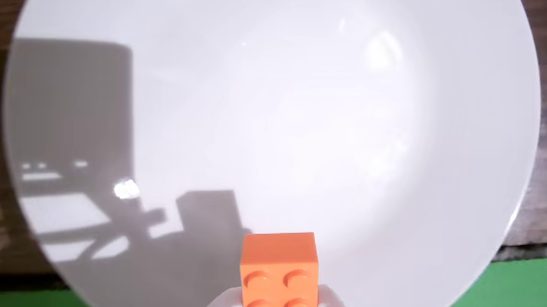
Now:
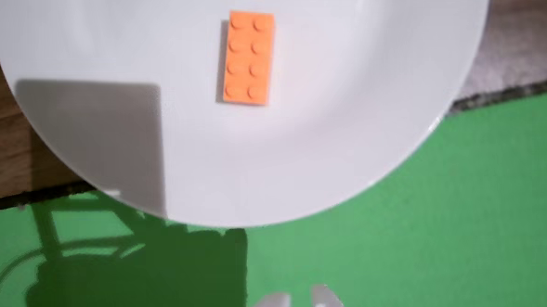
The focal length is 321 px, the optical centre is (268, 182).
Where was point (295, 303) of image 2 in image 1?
out of view
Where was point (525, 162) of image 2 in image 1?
out of view
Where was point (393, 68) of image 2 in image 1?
[425, 216]
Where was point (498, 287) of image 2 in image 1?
out of view
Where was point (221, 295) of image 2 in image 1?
out of view
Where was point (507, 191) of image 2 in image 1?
out of view
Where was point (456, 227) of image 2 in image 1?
out of view
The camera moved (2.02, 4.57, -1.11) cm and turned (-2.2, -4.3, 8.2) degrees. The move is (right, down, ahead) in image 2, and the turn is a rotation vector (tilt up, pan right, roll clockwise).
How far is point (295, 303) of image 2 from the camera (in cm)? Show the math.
In image 1: out of view, so can't triangulate
Depth by eye ≈ 14.9 cm
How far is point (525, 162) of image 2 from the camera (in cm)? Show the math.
In image 1: out of view, so can't triangulate
Depth by eye ≈ 14.3 cm
